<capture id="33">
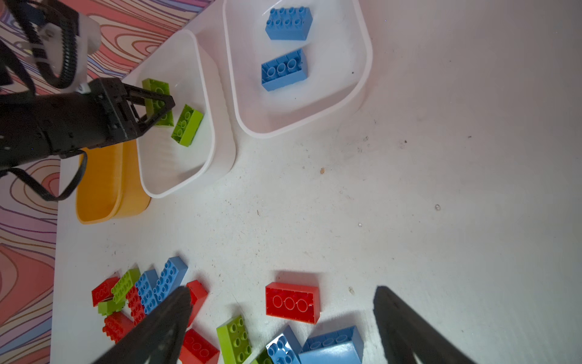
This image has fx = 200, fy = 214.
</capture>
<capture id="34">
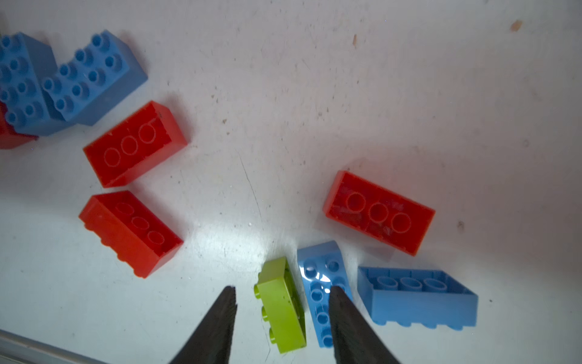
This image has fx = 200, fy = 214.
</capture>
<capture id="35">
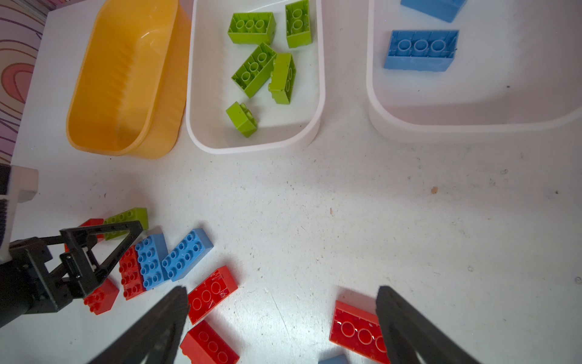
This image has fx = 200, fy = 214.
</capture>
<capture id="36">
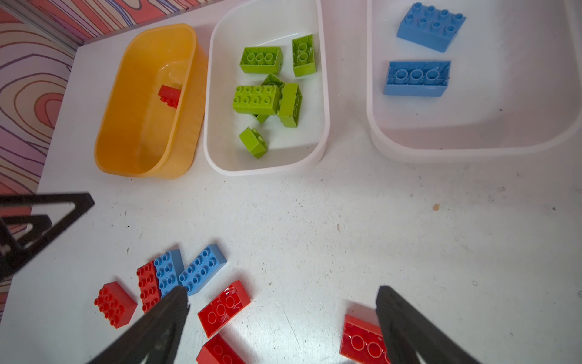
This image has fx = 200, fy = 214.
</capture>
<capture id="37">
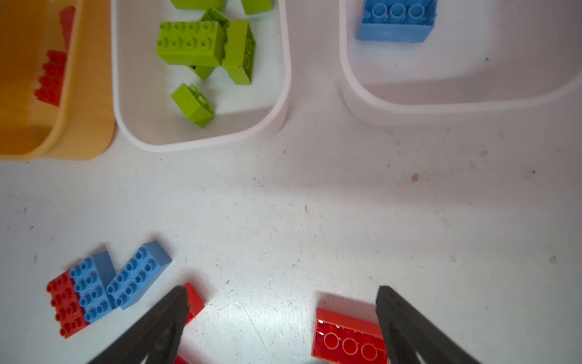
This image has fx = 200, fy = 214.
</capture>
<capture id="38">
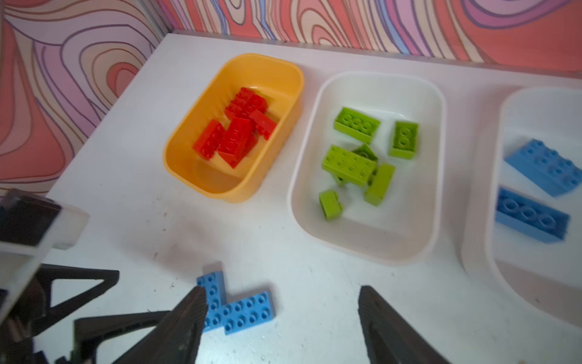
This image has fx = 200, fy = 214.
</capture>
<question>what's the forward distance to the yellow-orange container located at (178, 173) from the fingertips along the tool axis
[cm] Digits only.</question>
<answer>23.2</answer>
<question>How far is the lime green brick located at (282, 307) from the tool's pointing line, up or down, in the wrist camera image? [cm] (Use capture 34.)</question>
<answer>4.4 down</answer>
